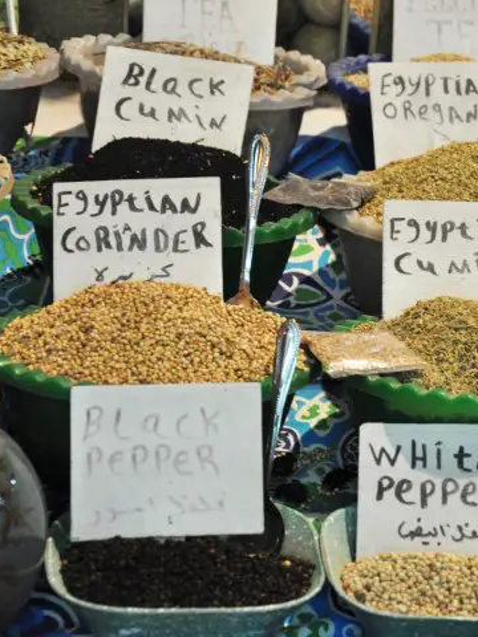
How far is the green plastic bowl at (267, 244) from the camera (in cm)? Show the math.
Endpoints: (9, 201), (292, 250)
Real span: about 21.4 cm
Apparent span = sqrt((292 - 9)^2 + (250 - 201)^2) = 287 px
Focal length: about 2210 px
Distance = focal length * real span / apparent span = 2210 * 21.4 / 287 = 164.8 cm
